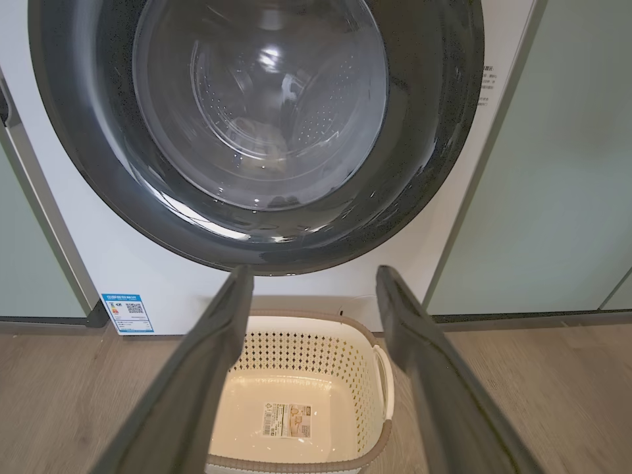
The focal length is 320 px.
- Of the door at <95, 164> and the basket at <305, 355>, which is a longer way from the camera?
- Farther: the basket
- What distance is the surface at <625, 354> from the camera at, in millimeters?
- Maybe 716 millimeters.
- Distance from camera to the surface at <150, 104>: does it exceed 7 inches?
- Yep
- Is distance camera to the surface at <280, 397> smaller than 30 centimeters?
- Nope
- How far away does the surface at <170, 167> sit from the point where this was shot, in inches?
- About 17.1 inches from the camera.
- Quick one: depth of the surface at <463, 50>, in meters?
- About 0.325 meters.
